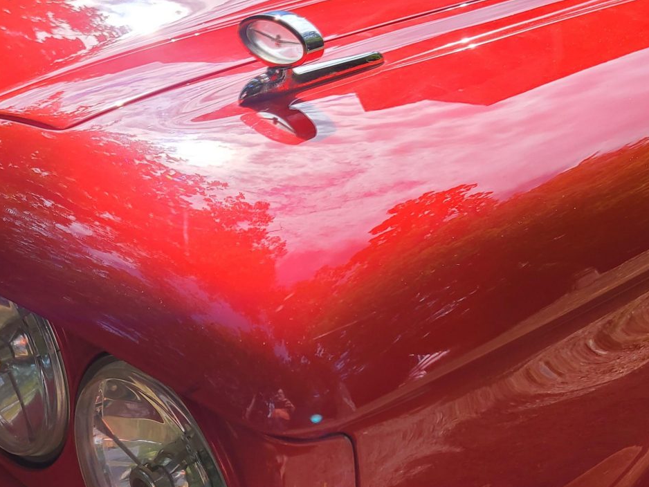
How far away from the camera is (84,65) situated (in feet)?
4.08

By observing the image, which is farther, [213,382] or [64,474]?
[64,474]

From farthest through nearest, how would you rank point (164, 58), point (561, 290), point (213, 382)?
point (164, 58) > point (561, 290) > point (213, 382)

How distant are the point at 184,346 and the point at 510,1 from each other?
740mm

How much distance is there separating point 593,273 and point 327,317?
303 mm

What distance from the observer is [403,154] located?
3.25 feet

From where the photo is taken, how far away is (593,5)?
1343mm

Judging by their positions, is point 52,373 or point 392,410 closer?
point 392,410

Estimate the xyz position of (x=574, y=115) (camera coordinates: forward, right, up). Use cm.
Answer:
(109, 24, 12)

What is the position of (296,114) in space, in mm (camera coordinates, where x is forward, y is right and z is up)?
(1039, -27, 122)

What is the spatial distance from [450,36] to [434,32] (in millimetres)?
23

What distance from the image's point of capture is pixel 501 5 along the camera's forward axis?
4.41 ft

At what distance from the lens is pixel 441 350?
0.89 m

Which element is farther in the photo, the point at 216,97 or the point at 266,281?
the point at 216,97

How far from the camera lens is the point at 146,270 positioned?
85cm

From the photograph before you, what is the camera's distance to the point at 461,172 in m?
0.98

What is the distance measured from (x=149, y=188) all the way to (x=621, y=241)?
44 centimetres

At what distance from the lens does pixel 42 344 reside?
1.06 metres

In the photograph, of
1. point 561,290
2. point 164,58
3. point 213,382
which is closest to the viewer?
point 213,382

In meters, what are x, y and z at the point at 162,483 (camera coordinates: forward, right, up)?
(0.92, -0.14, -0.20)

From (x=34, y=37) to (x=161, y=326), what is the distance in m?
0.71

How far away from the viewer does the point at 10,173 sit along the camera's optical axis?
3.13 ft

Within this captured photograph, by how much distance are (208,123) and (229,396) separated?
1.03 feet
